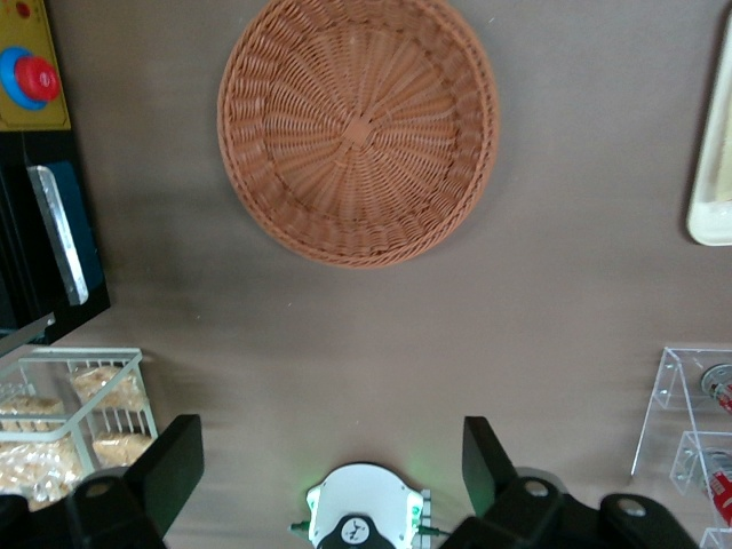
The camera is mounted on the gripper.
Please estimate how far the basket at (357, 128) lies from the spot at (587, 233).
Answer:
about 30.0 cm
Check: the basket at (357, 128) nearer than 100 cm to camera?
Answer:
yes
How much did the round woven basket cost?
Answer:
The photo doesn't show what the basket cost, so I can't tell.
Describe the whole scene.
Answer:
A round reddish-brown wicker basket sits on a grey surface, with a white wire basket of wrapped packages at the lower left and a clear rack holding cans at the lower right. A dark machine with a yellow panel is at the upper left, and part of a white tray shows at the upper right. Black gripper fingers and a white device with a green glow are along the bottom edge.
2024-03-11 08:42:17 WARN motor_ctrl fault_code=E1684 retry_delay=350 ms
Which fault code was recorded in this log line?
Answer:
The recorded fault code is E1684.
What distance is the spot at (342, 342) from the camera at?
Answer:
about 62.0 cm
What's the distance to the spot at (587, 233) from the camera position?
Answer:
about 53.1 cm
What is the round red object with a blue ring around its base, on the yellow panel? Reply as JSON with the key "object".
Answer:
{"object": "push button"}
